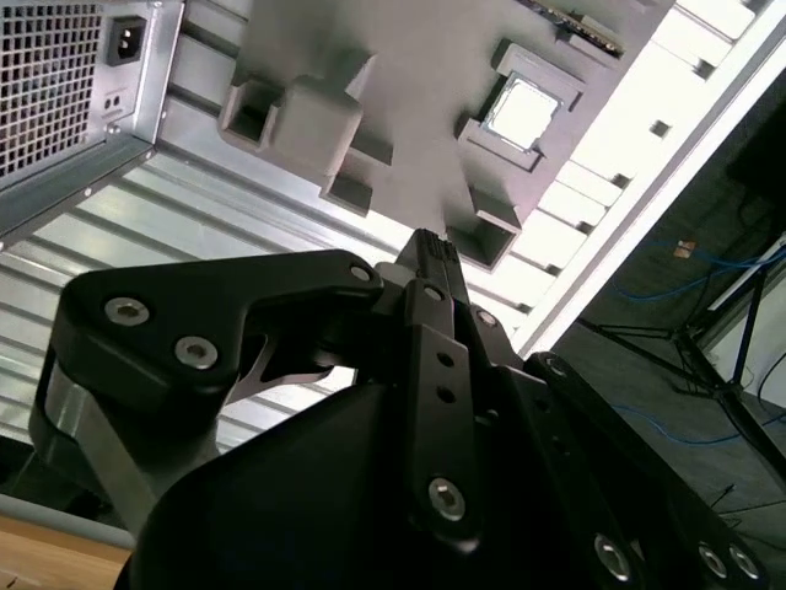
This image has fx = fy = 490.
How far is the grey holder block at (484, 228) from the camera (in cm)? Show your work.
Actual span ≈ 4.4 cm
Edges: (468, 258), (500, 202)
Apparent span = √((500 − 468)² + (258 − 202)²) = 64 px
Depth = focal length × actual span / apparent span = 490 × 4.4 / 64 = 33.7 cm
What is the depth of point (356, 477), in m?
0.07
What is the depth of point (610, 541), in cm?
6.8
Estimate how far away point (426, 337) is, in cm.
9.8
